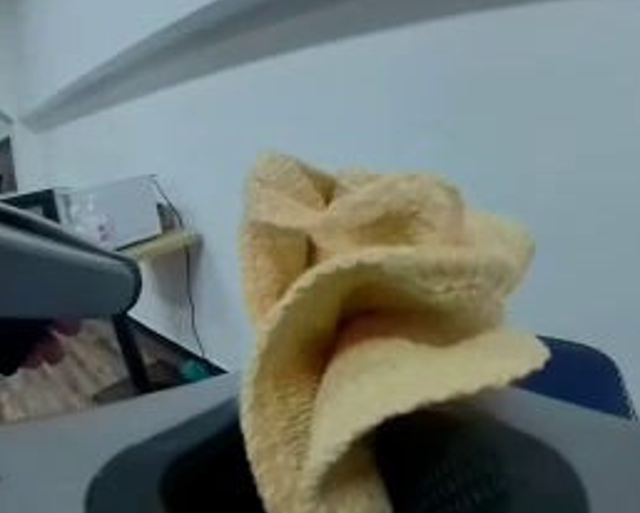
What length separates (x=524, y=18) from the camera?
0.56 m

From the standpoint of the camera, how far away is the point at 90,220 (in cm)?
113.5

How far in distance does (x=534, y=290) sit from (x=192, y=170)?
116.8 cm

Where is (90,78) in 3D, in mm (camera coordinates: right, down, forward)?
(-1121, -804, 1523)

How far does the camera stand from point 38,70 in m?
1.88

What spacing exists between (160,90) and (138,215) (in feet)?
1.64

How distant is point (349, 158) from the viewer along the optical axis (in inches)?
35.68

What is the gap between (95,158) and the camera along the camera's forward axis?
190.1 cm

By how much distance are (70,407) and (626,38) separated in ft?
7.33

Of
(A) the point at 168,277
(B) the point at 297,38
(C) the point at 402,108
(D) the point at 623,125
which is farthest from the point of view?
(A) the point at 168,277

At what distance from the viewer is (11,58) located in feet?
7.49

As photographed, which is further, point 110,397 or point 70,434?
point 110,397

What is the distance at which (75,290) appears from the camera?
0.430 ft

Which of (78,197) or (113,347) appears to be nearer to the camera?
(78,197)

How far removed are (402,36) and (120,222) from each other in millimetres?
1074

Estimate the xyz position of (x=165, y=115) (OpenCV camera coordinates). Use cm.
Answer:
(-61.8, -53.3, 135.4)

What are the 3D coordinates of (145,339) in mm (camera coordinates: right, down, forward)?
(-937, 472, 1986)

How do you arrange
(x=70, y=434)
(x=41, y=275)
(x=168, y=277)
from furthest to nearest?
(x=168, y=277) → (x=41, y=275) → (x=70, y=434)

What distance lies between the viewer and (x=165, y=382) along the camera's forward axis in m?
1.64

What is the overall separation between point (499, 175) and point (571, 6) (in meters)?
0.36

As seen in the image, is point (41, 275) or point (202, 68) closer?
point (41, 275)

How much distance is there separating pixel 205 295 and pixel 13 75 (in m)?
2.62

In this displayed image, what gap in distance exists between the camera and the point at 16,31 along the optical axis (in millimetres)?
2113
